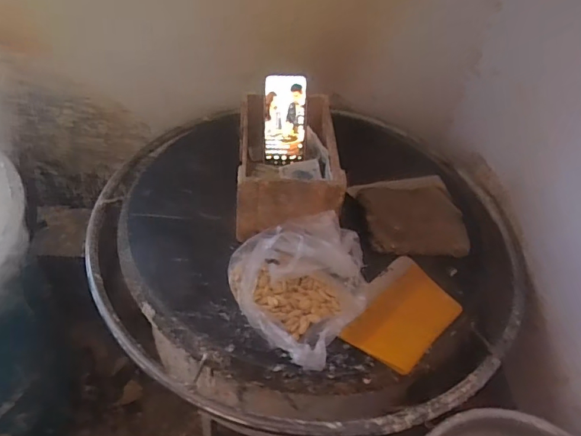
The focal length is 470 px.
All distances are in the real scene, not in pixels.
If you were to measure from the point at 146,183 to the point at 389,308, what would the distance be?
48.1cm

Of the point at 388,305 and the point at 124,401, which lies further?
the point at 124,401

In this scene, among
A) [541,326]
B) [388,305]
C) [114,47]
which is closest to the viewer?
[388,305]

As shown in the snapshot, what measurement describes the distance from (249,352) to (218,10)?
911 mm

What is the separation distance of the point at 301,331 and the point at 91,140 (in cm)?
89.6

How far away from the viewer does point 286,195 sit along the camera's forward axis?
705 millimetres

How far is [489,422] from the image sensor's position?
0.654m

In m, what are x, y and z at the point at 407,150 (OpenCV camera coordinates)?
(0.251, -0.147, 1.036)

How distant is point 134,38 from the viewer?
1165 mm

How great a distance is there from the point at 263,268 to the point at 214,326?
4.56 inches

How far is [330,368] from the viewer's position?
0.647m

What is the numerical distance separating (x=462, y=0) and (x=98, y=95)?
0.911 m

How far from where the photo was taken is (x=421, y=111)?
120.9cm

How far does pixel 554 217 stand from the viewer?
0.854 metres

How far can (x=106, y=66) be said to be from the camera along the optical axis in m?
1.168

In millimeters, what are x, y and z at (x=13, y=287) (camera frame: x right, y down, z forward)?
(-544, 137, 880)

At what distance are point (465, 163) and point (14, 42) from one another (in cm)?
111.2

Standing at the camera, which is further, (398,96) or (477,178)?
(398,96)

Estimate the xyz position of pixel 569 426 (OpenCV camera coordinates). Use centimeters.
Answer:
(42.2, 31.6, 74.4)

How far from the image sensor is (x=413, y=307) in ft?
2.402

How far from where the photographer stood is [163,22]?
117.1 centimetres

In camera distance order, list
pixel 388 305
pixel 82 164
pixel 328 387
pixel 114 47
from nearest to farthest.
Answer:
pixel 328 387
pixel 388 305
pixel 114 47
pixel 82 164

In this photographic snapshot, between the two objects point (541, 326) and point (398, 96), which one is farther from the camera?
point (398, 96)
